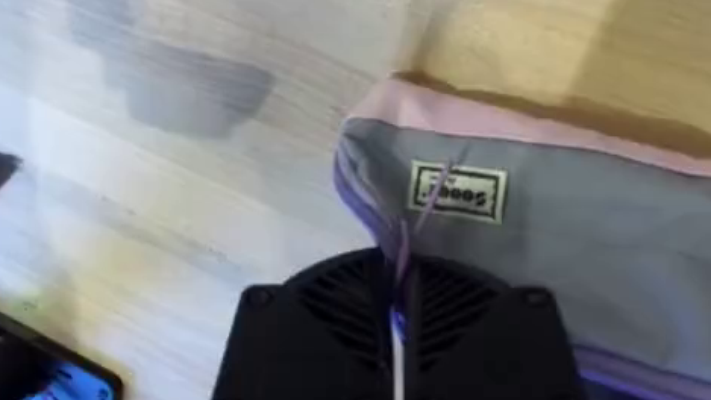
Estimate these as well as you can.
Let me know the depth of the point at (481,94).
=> Somewhere near 25 cm.
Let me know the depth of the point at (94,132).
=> Somewhere near 34 cm.
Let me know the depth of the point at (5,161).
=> Somewhere near 17 cm.
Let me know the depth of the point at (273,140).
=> Somewhere near 30 cm.
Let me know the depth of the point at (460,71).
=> Somewhere near 25 cm.
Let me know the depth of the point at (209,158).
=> Somewhere near 32 cm.
